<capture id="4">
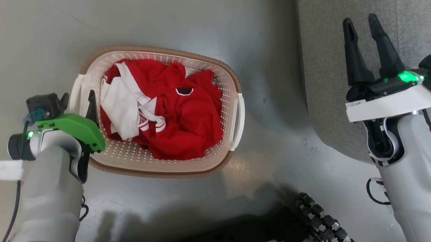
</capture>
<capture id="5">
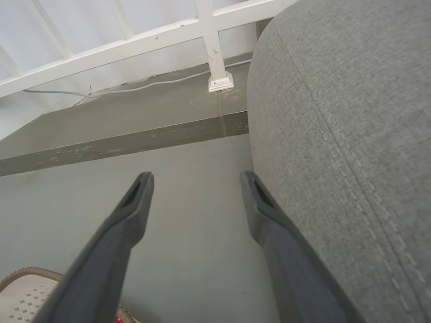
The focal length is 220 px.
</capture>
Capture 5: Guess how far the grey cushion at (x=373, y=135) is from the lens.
Around 111 millimetres
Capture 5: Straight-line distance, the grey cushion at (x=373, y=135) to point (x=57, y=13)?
Around 957 millimetres
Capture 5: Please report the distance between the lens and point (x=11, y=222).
Around 550 millimetres
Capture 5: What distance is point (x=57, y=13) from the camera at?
Around 663 millimetres
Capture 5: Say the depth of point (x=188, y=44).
Around 759 millimetres
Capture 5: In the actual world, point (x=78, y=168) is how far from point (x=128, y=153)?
Around 170 millimetres
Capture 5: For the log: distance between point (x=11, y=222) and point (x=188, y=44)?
Around 792 millimetres
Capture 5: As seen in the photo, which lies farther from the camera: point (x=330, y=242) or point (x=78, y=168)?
Point (x=78, y=168)
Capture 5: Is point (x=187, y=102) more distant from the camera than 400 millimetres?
Yes
